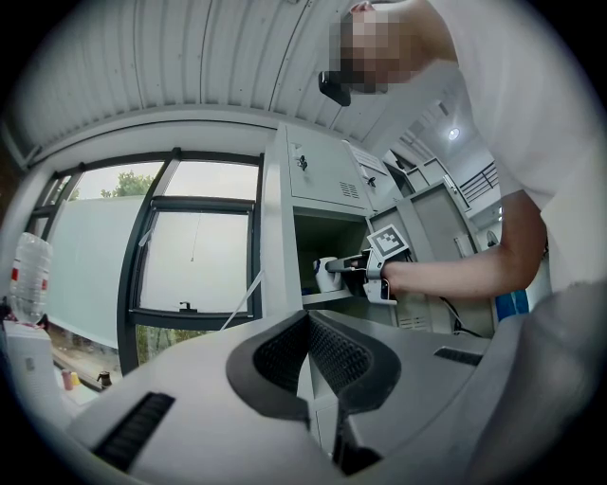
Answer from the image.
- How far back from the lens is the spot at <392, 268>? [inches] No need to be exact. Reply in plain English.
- The spot at <392, 268> has a depth from the camera of 10in.
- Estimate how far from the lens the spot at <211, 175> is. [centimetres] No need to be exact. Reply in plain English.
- The camera sees the spot at <211, 175> at a depth of 113cm.
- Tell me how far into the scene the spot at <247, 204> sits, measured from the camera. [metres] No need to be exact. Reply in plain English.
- The spot at <247, 204> has a depth from the camera of 1.06m.
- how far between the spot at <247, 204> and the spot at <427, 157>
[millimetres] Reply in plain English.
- The direct distance between the spot at <247, 204> and the spot at <427, 157> works out to 6193mm.
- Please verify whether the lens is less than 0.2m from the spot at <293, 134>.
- No
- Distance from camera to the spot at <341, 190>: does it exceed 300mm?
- Yes
